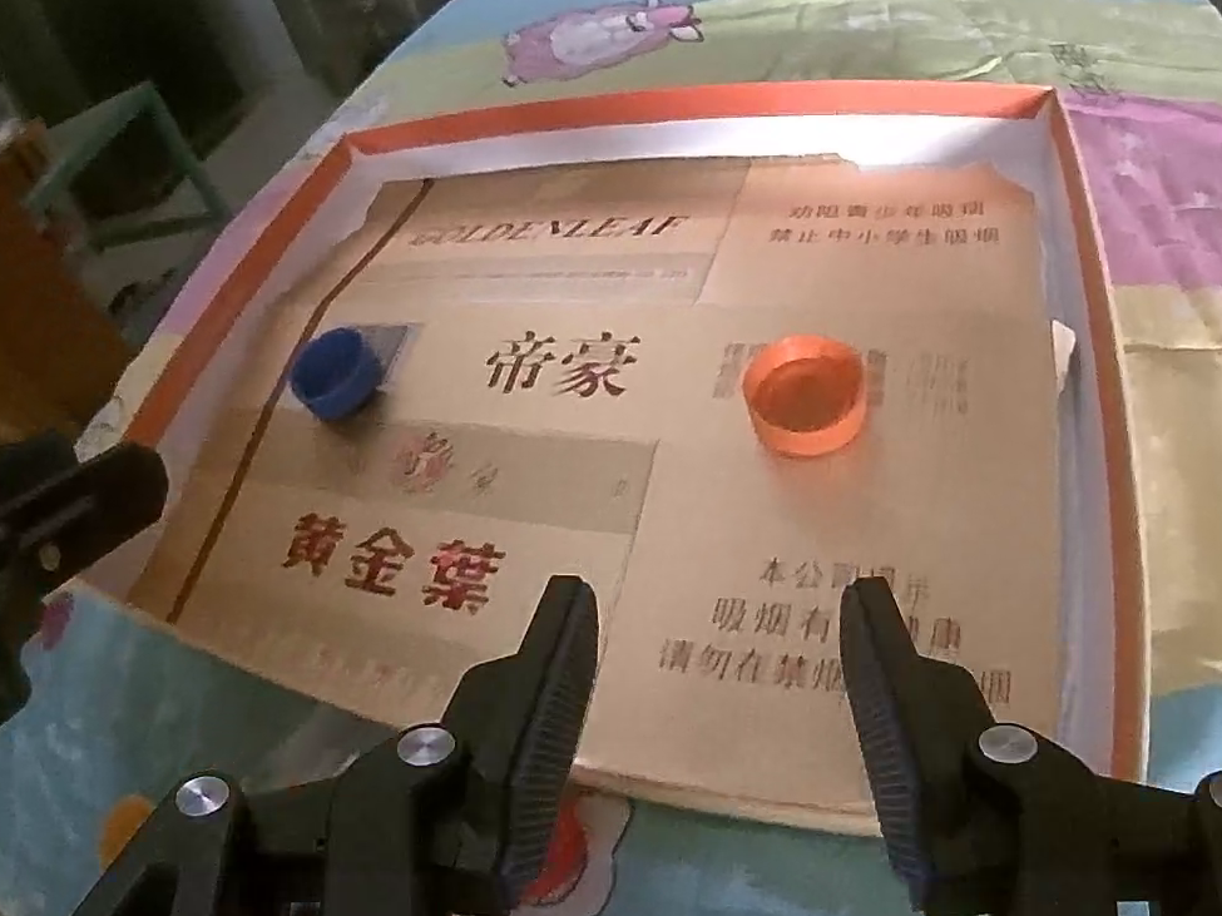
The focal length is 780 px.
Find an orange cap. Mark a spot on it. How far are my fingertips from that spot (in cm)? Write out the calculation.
Where the fingertips would meet: at (730, 610), depth ≈ 12.9 cm
Orange cap: at (804, 384), depth ≈ 19.3 cm
Forward = object depth - fingertip depth = 19.3 - 12.9 = 6.4 cm
Right of the fingertips ≈ 1.9 cm
Down from the fingertips ≈ -4.0 cm
Total distance = √(forward² + right² + down²) = √(6.4² + 1.9² + (-4.0)²) = 7.8 cm
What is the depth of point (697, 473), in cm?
19.4
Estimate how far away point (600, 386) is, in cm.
21.6
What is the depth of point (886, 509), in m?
0.18
